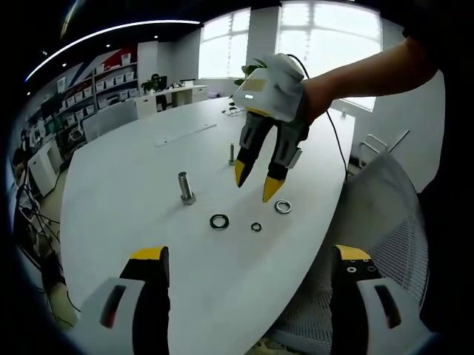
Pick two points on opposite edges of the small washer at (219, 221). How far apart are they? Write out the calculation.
Real span ≈ 3.4 cm
Edges: (209, 221), (229, 221)
Apparent span = 229 - 209 = 20 px
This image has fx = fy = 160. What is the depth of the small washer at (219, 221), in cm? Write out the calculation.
Distance from the camera = focal length * real span / apparent span = 160 * 3.4 / 20 = 27.2 cm
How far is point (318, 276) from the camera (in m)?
0.189
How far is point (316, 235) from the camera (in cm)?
25.4
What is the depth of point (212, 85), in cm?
312.9
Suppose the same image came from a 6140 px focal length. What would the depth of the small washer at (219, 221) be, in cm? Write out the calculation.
Distance from the camera = focal length * real span / apparent span = 6140 * 3.4 / 20 = 1043.8 cm
